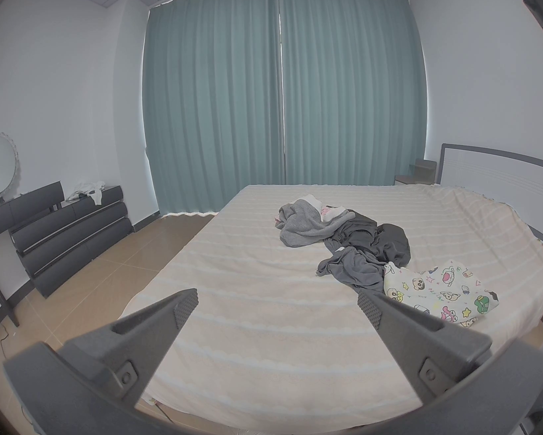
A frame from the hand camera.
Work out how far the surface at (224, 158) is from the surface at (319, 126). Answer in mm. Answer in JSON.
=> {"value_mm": 1045}
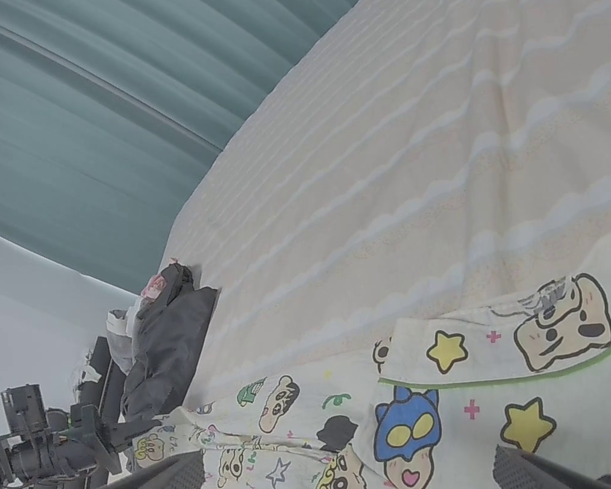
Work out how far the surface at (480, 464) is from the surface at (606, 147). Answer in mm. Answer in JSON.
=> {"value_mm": 187}
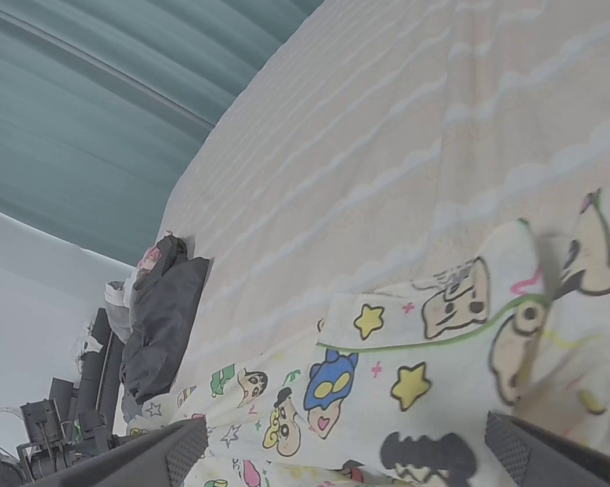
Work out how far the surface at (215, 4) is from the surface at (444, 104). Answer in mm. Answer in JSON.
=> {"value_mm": 1434}
